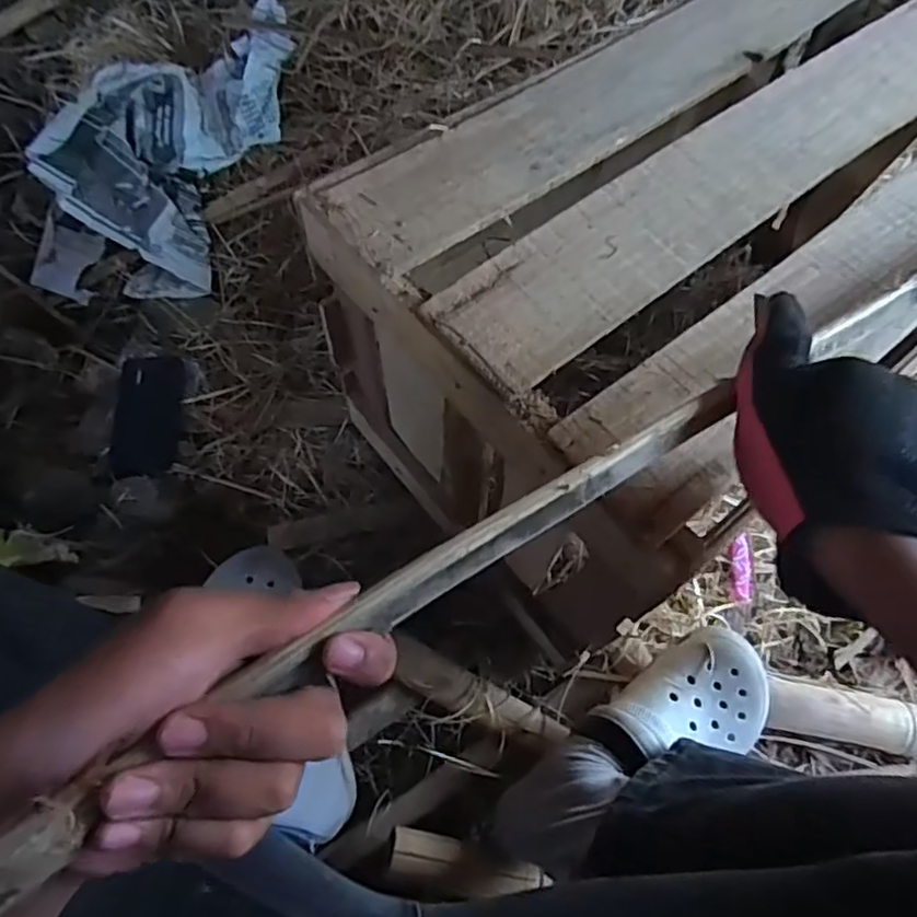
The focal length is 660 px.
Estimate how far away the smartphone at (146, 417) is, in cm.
85.6
